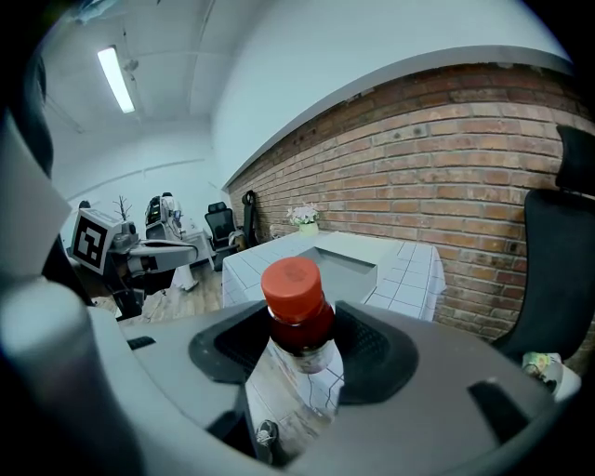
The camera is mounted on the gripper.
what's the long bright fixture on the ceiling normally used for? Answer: it's used to light up the room.
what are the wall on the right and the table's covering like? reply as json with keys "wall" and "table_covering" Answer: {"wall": "brick", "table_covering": "white with a grid of dark lines"}
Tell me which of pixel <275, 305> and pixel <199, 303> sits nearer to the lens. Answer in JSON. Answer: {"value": "pixel <275, 305>"}
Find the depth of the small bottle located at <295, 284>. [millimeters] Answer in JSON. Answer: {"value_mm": 75}
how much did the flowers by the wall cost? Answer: can't tell what they cost just from the photo.
